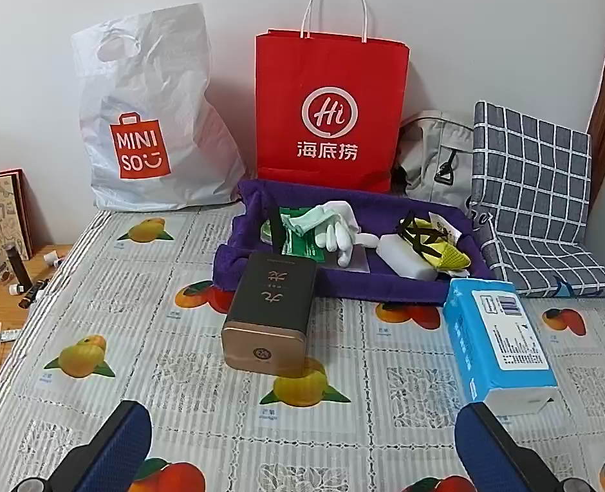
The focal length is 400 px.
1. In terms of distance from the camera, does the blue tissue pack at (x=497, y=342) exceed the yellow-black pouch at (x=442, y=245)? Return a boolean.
False
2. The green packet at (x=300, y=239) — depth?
About 52 centimeters.
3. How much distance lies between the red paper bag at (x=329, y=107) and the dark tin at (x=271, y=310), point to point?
35 centimeters
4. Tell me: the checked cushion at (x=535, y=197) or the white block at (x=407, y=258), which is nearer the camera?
Looks like the white block.
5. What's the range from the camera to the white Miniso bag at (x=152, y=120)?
That's 50 centimeters.
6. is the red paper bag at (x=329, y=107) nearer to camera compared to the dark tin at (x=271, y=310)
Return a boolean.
False
